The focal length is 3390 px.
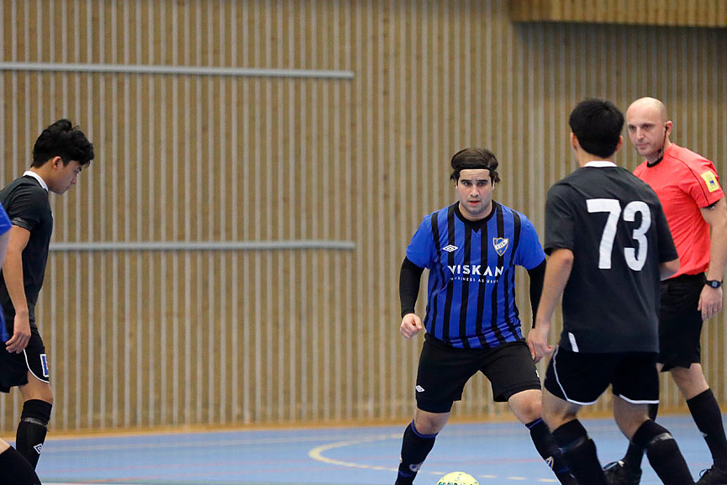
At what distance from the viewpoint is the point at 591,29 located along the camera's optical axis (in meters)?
31.0

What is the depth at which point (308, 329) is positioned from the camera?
29241 mm

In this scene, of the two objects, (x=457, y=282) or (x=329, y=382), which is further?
(x=329, y=382)

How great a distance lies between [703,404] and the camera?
715 inches

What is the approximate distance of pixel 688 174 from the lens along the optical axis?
60.4 feet

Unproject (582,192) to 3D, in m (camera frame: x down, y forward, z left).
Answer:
(-0.20, 13.94, -0.90)

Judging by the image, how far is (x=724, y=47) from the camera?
32.1m

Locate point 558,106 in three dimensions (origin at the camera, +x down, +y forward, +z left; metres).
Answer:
(-1.25, 30.92, -1.78)

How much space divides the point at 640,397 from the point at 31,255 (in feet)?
12.0

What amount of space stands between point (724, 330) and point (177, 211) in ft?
21.0

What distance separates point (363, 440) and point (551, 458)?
10.7 metres

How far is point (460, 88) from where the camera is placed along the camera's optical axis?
30.2 metres

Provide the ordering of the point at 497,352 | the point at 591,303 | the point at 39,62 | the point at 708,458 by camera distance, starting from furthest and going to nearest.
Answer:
the point at 39,62, the point at 708,458, the point at 497,352, the point at 591,303

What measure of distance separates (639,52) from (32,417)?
1546 centimetres

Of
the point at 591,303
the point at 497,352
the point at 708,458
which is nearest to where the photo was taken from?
the point at 591,303

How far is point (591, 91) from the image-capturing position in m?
31.0

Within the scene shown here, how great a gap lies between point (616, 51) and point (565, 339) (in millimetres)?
17503

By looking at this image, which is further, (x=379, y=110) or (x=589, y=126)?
(x=379, y=110)

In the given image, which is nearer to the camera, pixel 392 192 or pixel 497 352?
pixel 497 352

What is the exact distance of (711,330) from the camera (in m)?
32.0

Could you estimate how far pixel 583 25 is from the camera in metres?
31.0

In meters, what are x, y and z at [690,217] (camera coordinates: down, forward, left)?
(-0.14, 18.62, -1.80)

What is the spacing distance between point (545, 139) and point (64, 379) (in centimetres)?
561
